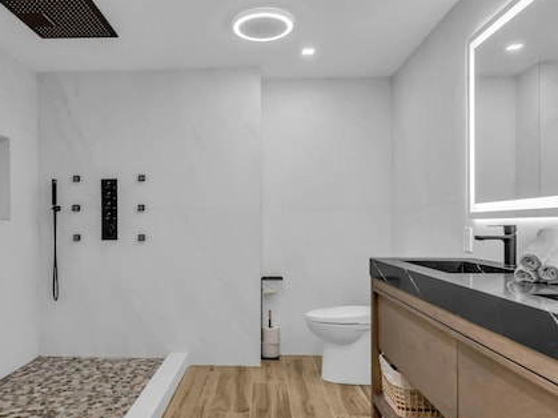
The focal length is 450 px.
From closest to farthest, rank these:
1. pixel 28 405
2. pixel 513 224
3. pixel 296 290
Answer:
1. pixel 513 224
2. pixel 28 405
3. pixel 296 290

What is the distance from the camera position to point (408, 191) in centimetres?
339

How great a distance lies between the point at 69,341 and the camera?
337 cm

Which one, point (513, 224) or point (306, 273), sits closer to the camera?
point (513, 224)

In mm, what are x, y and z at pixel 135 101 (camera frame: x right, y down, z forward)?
(-1140, -844, 3456)

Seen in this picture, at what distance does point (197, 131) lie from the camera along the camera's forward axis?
3.46 meters

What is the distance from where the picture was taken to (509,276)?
1626 millimetres

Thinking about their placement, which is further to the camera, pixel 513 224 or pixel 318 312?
pixel 318 312

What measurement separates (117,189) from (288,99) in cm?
158

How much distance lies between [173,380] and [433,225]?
1.92m

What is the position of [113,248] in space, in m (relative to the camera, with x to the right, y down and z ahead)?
(-1.30, 0.31, 3.40)

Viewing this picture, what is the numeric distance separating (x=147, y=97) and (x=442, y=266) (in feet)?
8.17

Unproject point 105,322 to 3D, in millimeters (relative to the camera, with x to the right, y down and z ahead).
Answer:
(-1368, 899, 3384)

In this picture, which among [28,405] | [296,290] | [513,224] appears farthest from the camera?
[296,290]

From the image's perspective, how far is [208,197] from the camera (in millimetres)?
3448

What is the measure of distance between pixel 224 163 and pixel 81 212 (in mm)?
1197

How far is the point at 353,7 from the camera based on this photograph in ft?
8.46

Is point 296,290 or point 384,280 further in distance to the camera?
point 296,290

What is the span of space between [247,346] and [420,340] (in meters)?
1.99

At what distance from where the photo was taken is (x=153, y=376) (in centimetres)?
289

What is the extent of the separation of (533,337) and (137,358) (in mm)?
3007

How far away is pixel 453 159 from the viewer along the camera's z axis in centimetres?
259

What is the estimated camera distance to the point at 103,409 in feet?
7.85
